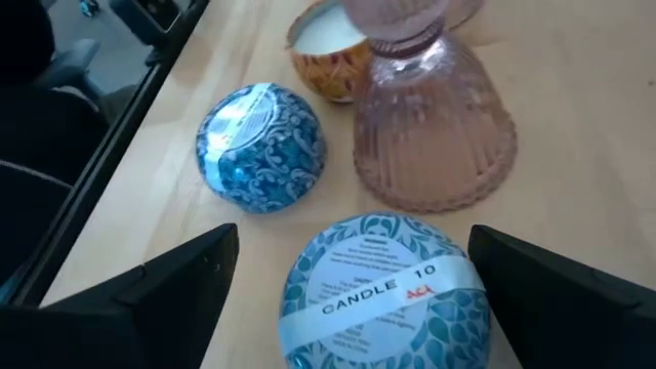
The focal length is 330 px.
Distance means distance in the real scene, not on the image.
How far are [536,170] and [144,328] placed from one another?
134 millimetres

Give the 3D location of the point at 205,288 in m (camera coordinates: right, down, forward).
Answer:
(-0.031, 0.026, 0.084)

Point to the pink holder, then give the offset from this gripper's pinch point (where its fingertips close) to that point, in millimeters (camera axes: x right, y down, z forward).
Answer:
[434, 117], offset (26, -42, 6)

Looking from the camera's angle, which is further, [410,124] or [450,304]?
[410,124]

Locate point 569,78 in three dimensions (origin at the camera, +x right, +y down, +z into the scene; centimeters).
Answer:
(10.4, -4.5, 14.3)

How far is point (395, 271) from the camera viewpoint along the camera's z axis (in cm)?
8.3

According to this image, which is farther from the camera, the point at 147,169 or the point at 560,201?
the point at 147,169

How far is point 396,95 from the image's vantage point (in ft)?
0.371

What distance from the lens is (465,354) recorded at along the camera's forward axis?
0.077 meters

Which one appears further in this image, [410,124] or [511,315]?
[410,124]

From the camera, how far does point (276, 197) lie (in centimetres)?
14.8

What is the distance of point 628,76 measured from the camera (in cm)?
13.3

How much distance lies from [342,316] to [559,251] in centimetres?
7.9

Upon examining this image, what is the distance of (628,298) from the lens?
0.062 m

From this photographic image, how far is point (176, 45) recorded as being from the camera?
311 millimetres

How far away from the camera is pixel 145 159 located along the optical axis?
230mm

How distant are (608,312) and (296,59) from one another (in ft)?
0.516

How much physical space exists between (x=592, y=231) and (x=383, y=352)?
0.084m

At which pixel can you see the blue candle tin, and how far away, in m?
(381, 293), 0.080 m
